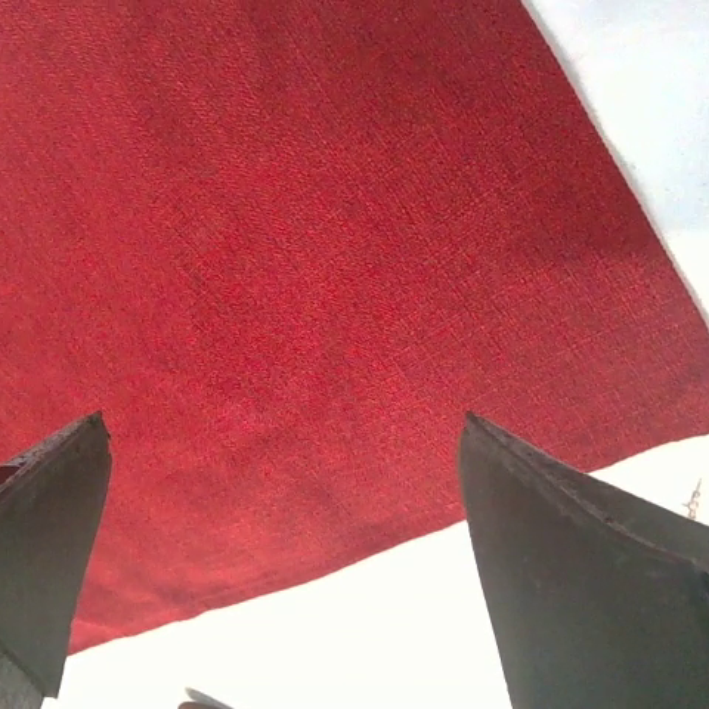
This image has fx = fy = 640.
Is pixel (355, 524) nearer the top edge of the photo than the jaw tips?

no

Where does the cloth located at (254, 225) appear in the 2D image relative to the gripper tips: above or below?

above

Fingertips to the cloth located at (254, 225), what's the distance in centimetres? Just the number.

8.5

